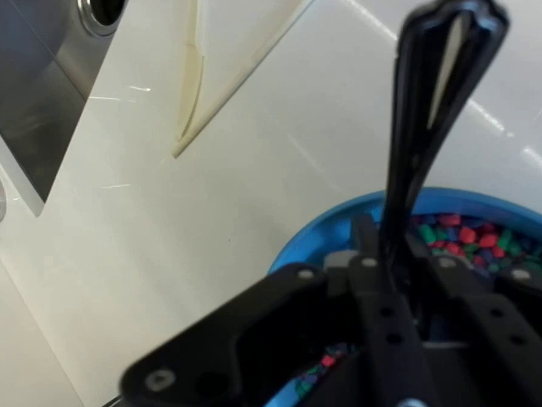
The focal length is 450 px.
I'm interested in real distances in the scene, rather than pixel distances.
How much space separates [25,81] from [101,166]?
20.72 inches

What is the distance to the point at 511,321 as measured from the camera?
92mm

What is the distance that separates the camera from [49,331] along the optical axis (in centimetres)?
47.0

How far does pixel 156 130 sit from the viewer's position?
13.32 inches

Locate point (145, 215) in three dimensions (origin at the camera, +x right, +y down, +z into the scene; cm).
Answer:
(-9.8, 1.0, 35.7)

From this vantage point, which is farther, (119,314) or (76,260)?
(76,260)

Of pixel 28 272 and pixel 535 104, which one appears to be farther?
pixel 28 272

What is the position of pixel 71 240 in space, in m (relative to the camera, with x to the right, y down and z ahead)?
(-0.183, 0.035, 0.426)

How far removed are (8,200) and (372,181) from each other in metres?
0.417

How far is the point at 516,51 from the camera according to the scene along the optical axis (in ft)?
0.632

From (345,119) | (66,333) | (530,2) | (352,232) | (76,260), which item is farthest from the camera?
(66,333)

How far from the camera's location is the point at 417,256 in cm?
13.4

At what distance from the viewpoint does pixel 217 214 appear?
311mm

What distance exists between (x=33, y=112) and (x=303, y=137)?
0.639 m

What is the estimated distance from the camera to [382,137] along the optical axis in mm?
234

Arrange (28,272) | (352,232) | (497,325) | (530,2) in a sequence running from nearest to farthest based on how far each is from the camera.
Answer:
(497,325)
(352,232)
(530,2)
(28,272)

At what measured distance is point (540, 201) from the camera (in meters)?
0.193

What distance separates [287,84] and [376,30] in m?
0.060

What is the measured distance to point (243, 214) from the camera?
0.297m

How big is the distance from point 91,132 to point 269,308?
1.084 ft

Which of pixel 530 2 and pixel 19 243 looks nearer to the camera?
pixel 530 2

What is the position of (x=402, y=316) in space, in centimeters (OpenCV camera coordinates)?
(2.8, 2.5, 9.5)

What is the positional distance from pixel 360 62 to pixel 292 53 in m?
0.044
